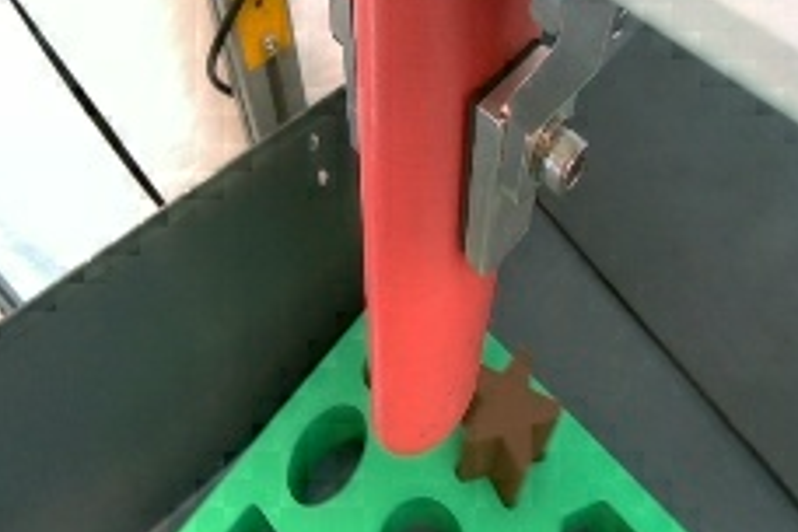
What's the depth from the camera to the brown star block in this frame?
0.287 meters
